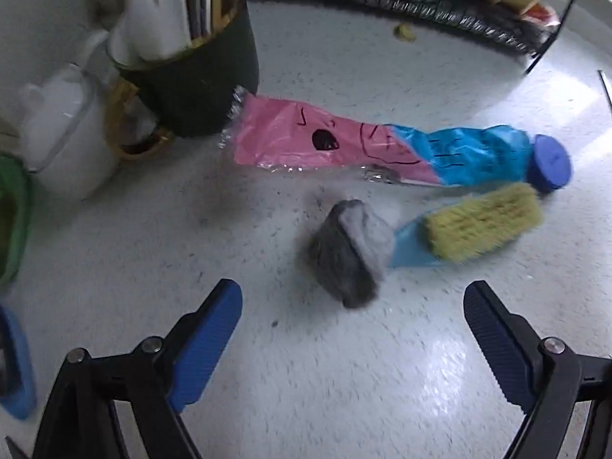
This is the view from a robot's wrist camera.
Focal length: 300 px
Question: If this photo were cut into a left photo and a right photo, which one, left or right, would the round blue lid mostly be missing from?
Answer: Left.

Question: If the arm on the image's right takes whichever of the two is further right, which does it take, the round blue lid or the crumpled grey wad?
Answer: The round blue lid.

